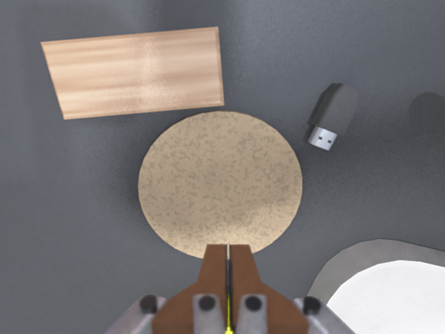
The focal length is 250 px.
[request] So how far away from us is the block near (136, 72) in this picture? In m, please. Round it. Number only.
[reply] 0.10
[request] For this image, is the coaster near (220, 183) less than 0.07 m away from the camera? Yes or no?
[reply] No
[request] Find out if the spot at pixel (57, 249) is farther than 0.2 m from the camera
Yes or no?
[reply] No
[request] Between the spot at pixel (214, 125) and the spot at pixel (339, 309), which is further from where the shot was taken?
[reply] spot at pixel (339, 309)
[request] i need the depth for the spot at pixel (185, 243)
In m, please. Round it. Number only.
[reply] 0.15
